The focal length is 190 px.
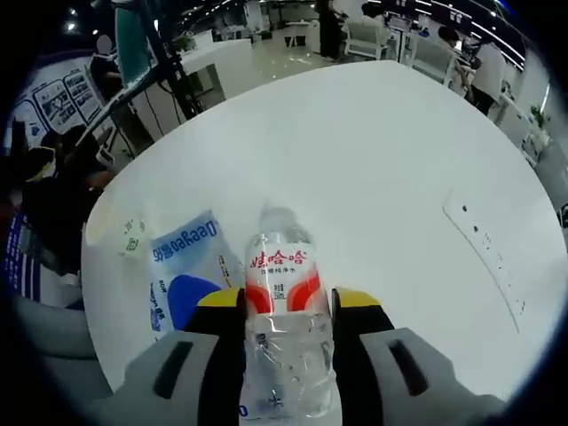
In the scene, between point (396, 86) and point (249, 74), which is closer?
point (396, 86)

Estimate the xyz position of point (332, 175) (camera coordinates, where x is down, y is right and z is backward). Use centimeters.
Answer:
(-3.9, 5.3, -21.4)

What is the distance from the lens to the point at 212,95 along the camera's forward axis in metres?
1.552

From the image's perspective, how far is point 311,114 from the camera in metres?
0.285

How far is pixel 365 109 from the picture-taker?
0.931 ft

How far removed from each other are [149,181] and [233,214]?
0.196 meters

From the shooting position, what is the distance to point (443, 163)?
0.673ft

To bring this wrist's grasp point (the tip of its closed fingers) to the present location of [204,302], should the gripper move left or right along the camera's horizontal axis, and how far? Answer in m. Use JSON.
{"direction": "left", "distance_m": 0.055}

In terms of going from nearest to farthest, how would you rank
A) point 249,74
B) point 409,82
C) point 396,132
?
point 396,132, point 409,82, point 249,74

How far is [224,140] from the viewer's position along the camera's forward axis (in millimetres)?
278

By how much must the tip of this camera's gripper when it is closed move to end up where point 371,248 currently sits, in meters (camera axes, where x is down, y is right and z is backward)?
(-0.017, 0.069, -0.036)

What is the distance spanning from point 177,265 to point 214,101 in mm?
1930

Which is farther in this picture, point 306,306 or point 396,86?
point 396,86

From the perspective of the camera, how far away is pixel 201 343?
0.051 meters

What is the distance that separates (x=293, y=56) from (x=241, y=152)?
3.722 metres

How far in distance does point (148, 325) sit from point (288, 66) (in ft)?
10.564

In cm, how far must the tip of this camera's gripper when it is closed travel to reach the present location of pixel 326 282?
3.6

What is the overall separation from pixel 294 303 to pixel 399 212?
15.6cm

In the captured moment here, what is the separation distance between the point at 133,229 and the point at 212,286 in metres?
0.126

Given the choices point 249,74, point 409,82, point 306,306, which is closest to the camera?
point 306,306

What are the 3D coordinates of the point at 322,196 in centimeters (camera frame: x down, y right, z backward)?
(-1.3, 3.9, -20.0)

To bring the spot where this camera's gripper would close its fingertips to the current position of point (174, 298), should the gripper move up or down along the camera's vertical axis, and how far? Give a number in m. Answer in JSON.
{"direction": "down", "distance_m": 0.039}

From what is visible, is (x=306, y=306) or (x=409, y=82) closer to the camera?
(x=306, y=306)

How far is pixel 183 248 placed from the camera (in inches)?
6.98

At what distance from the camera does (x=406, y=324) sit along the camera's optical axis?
0.394 feet

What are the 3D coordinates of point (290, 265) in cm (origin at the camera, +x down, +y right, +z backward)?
(3.1, 0.2, -9.8)

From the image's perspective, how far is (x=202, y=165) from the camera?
25.4cm
